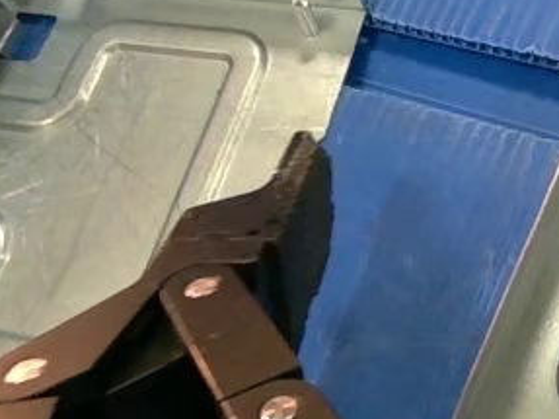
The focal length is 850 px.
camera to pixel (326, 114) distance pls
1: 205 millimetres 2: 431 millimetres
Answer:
1
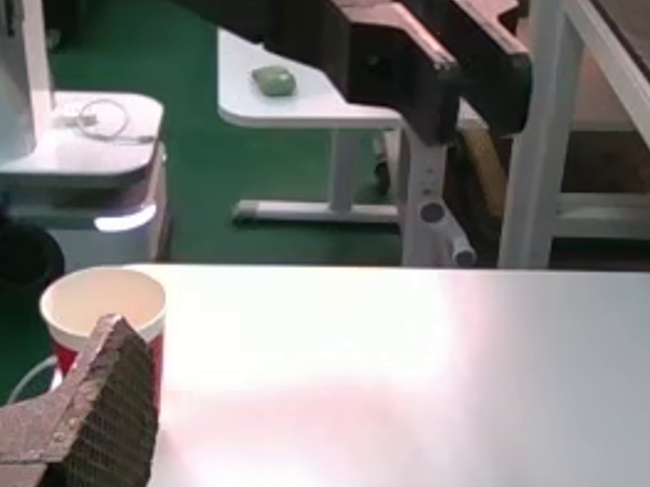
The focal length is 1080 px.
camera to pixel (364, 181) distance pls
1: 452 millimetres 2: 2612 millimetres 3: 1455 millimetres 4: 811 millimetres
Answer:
2
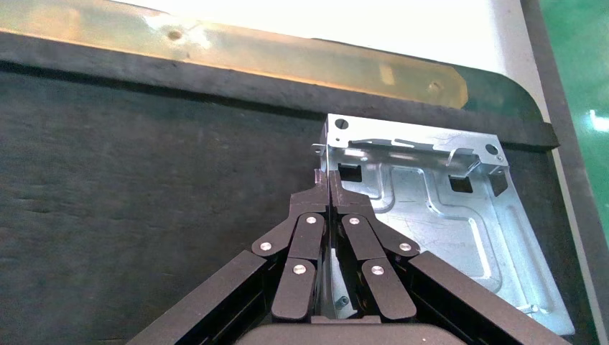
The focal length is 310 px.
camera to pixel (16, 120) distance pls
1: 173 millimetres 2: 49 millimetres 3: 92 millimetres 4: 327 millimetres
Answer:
1
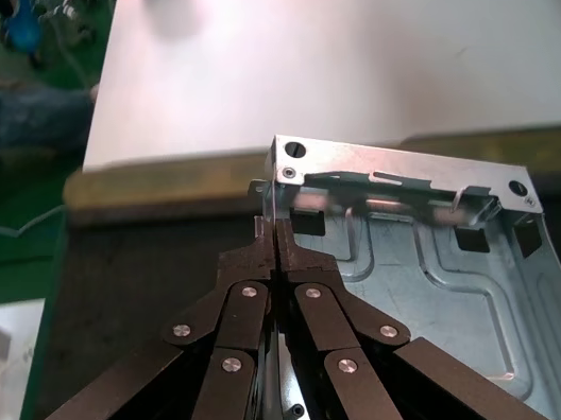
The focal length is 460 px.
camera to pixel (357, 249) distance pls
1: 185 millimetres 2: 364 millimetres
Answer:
1
